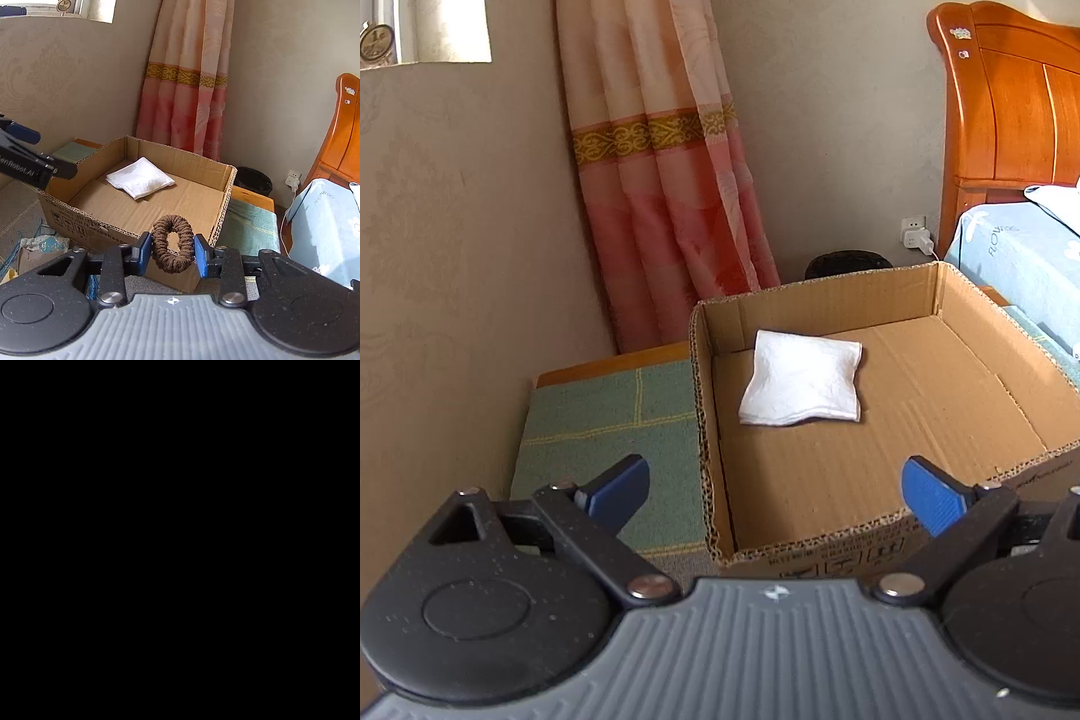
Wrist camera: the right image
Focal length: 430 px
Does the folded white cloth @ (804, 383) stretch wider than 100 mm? No.
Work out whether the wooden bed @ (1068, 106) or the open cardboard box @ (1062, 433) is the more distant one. It's the wooden bed.
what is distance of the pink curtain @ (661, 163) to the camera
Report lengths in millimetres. 659 mm or so.
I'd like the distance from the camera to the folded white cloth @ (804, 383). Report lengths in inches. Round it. I'd say 13 in.
